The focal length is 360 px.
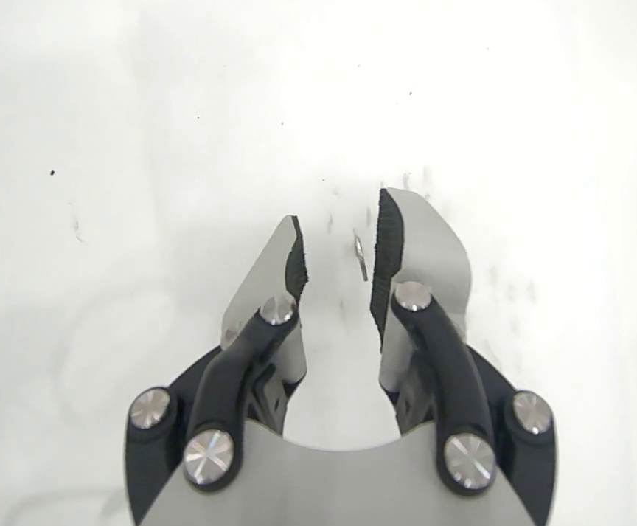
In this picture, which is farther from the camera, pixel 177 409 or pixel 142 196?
pixel 142 196

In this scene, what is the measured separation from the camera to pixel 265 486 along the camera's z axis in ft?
0.196

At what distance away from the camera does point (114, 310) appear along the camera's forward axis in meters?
0.155

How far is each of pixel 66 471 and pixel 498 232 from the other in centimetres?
21.9

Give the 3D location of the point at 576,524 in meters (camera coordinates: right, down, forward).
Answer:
(0.120, 0.122, 0.162)

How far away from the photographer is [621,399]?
158 millimetres

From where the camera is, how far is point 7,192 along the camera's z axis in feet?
0.500

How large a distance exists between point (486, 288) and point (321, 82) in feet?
0.379

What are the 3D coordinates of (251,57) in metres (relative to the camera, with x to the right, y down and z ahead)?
(-0.029, -0.090, 0.147)

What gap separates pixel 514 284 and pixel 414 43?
0.116 metres

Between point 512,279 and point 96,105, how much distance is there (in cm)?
20.1

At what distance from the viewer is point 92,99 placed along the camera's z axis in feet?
0.488

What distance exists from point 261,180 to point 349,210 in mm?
40

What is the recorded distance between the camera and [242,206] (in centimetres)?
15.1

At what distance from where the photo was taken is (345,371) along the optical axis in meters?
0.156

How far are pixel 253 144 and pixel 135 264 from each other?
7.3cm

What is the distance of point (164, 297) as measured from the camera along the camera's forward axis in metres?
0.154

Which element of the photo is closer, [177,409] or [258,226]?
[177,409]

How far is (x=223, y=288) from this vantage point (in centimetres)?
15.3

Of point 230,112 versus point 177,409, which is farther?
point 230,112

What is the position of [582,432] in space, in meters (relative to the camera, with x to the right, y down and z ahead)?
(0.120, 0.077, 0.159)
